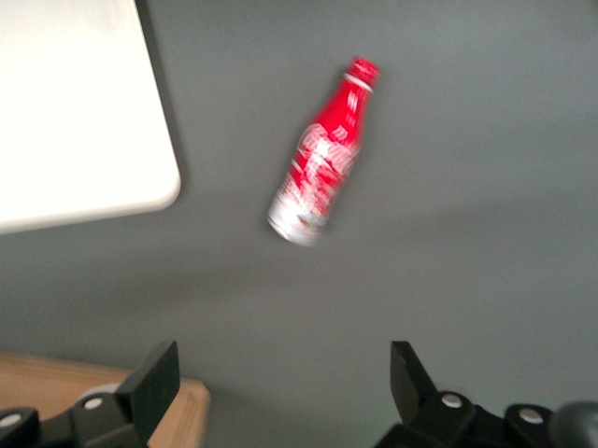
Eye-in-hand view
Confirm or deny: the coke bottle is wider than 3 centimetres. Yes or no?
yes
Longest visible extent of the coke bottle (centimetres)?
19.3 centimetres
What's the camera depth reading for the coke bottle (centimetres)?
35.4 centimetres
